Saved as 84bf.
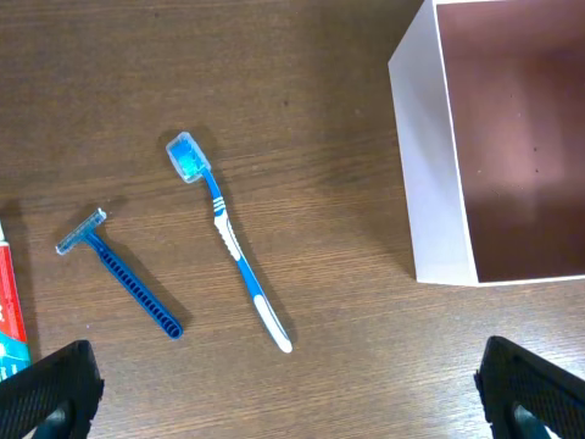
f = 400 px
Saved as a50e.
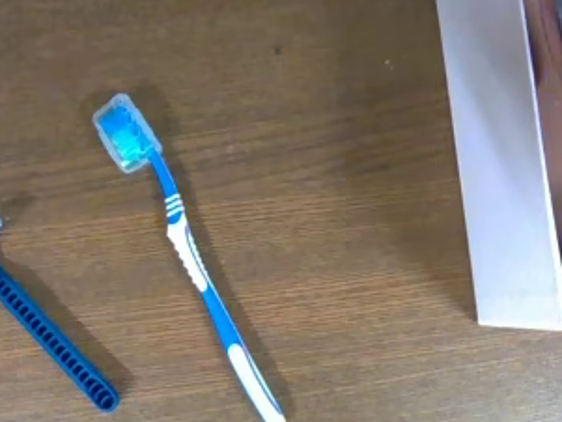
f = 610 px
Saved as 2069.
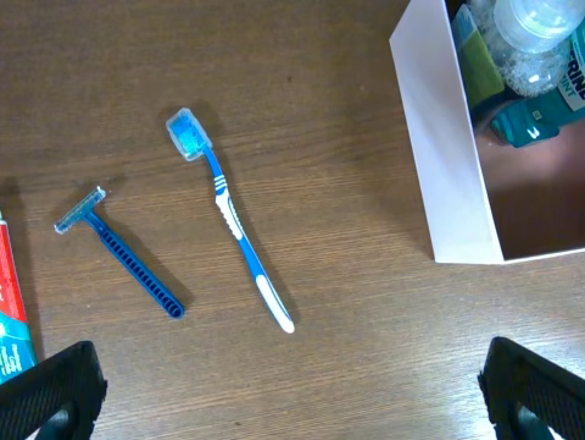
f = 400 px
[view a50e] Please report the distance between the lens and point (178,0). 34cm.
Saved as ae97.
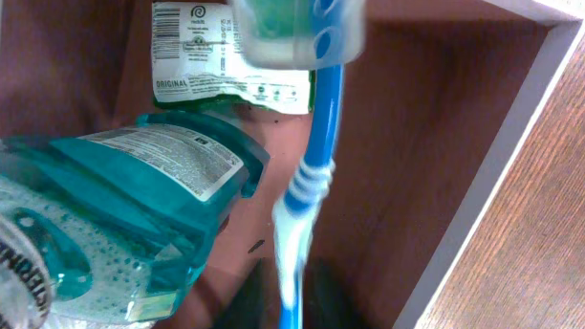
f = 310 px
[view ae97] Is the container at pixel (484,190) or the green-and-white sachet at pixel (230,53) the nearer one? The container is nearer the lens.
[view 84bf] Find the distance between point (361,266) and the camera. It's roughly 32cm from the lens.
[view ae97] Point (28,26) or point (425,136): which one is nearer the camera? I'd say point (28,26).
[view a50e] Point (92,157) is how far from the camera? Maybe 32cm.
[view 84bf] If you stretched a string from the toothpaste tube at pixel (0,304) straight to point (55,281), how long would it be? Roughly 4cm.
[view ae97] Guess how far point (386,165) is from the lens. I'd estimate 19cm.
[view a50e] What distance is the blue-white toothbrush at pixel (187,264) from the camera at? 31cm.
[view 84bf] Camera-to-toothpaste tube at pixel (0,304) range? It's roughly 28cm from the lens.
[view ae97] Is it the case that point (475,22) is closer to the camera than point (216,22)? yes
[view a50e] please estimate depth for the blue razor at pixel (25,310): The blue razor at pixel (25,310) sits about 30cm away.
